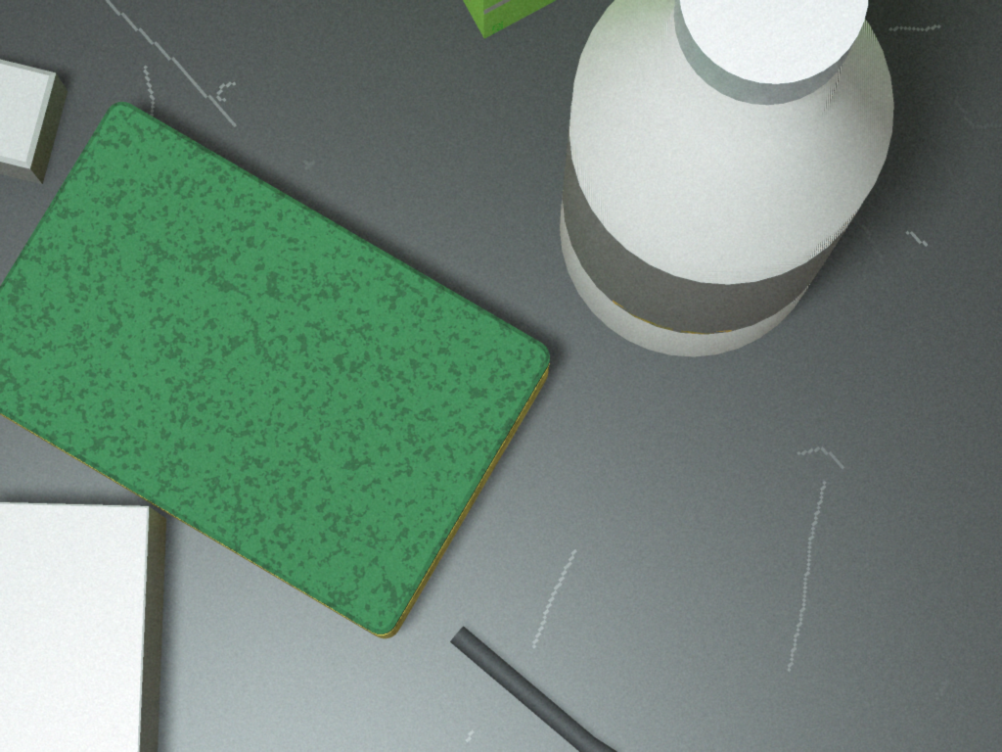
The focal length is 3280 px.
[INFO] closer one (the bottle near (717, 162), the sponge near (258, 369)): the bottle
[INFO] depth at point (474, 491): 28.0in
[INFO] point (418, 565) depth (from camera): 27.9in
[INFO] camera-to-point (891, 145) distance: 29.5in
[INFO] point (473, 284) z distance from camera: 29.4in
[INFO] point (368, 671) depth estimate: 29.0in
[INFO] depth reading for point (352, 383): 28.1in
